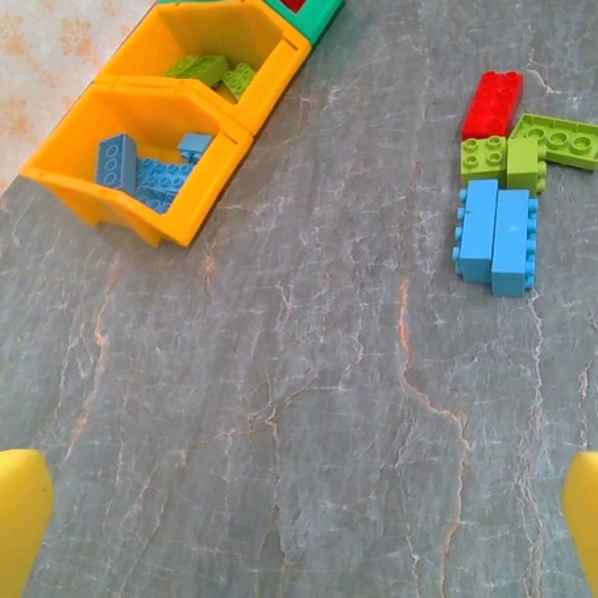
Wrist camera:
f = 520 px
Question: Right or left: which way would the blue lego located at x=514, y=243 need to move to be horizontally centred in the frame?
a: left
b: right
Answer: a

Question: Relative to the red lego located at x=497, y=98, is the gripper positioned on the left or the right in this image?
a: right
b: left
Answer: b

